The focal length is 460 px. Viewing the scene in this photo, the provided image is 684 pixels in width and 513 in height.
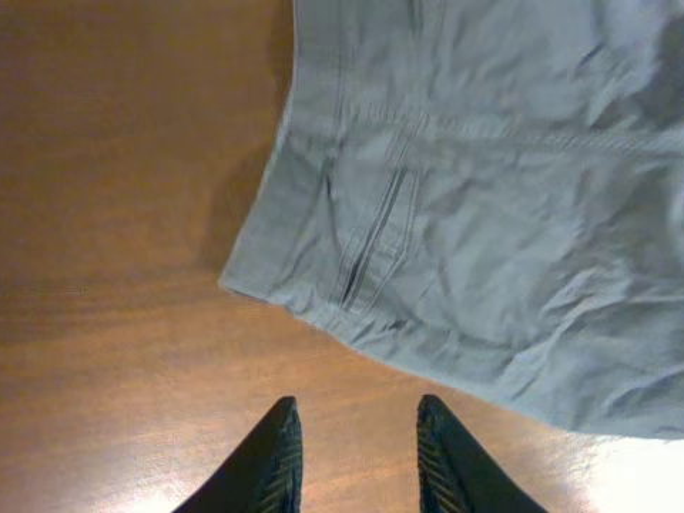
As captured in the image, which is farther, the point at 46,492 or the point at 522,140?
the point at 46,492

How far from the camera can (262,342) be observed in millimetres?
395

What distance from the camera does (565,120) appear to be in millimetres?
357

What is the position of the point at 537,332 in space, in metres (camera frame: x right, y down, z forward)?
(0.156, 0.060, 0.359)

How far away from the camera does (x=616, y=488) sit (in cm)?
38.9

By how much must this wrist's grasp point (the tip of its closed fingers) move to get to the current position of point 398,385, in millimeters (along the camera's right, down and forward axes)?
(45, 76, 298)

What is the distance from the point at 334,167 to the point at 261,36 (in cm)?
13.0

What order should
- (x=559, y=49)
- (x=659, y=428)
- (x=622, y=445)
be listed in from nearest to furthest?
(x=659, y=428)
(x=559, y=49)
(x=622, y=445)

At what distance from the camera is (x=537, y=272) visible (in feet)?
1.18

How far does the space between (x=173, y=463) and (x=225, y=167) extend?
0.26m

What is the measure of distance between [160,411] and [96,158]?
0.720 ft

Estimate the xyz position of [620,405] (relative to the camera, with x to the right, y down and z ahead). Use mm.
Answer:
(212, 114, 340)

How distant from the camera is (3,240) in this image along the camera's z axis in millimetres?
399

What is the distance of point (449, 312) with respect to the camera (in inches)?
14.53

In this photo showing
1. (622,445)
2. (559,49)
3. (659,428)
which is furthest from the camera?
(622,445)

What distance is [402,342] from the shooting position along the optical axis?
0.37 meters

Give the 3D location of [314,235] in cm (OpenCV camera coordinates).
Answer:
(-2.2, -1.6, 36.7)

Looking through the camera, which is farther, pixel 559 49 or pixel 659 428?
pixel 559 49

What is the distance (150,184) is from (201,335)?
5.28 inches

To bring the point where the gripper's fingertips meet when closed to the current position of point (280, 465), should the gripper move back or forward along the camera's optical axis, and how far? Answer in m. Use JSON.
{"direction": "back", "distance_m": 0.022}

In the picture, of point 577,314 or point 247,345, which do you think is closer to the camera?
point 577,314

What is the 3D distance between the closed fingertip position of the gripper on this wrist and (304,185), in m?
0.29

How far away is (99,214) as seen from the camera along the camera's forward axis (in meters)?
0.40

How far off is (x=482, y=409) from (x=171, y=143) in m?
0.35

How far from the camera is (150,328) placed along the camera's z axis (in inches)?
15.64

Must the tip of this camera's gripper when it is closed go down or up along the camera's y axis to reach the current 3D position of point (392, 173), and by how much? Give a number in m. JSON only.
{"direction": "up", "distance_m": 0.101}

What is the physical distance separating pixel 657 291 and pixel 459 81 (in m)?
0.22
